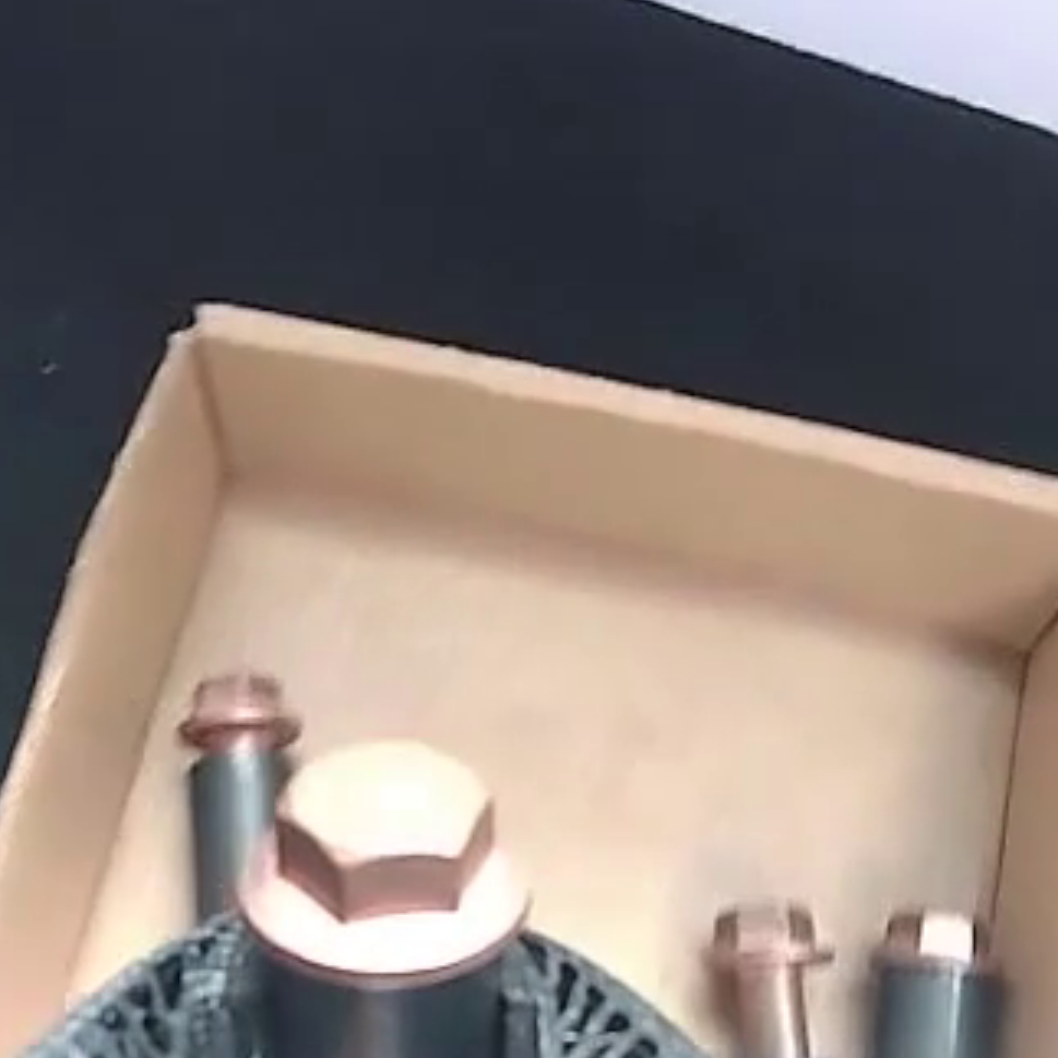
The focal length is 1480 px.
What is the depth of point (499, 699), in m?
0.27
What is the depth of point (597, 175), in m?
0.31
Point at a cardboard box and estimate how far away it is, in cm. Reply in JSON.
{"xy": [741, 650], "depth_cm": 26.7}
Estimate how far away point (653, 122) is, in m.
0.31
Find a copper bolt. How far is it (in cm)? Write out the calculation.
Pixel: (240, 705)
Opposite edges: (187, 713), (288, 709)
Size in pixels = √((288 - 187)² + (713 - 709)²) = 101 px
Real size ≈ 1.7 cm
Depth = focal length × real size / size in pixels = 1480 × 1.7 / 101 = 24.9 cm
